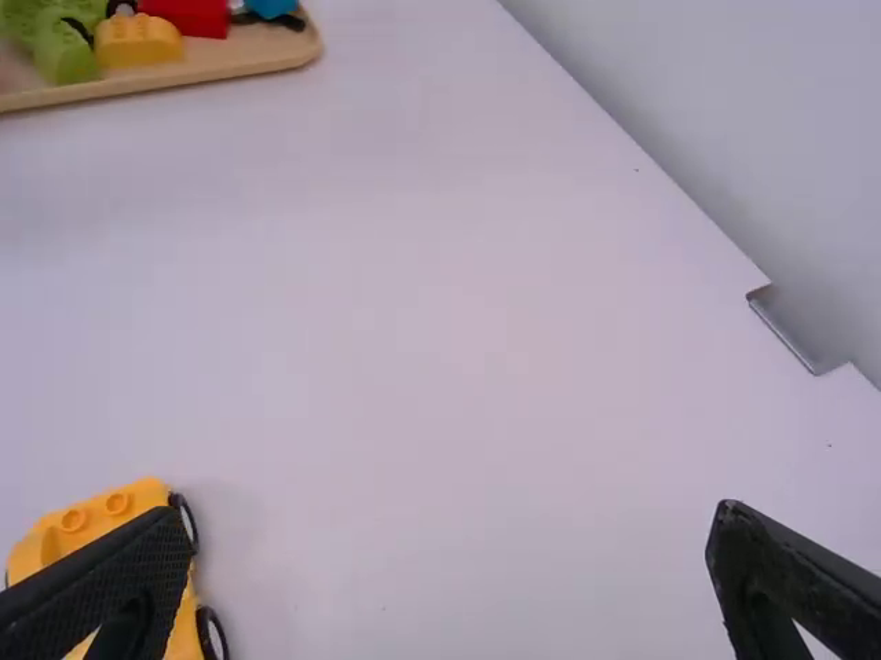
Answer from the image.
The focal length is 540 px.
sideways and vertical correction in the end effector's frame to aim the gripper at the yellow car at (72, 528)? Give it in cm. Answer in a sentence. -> In gripper coordinates, pointing the fingers straight at the yellow car at (72, 528) calls for a shift of 14.5 cm left and 8.6 cm down.
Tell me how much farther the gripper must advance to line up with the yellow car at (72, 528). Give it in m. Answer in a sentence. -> Projected onto the approach axis, the distance from the fingertips to the yellow car at (72, 528) comes to 0.084 m.
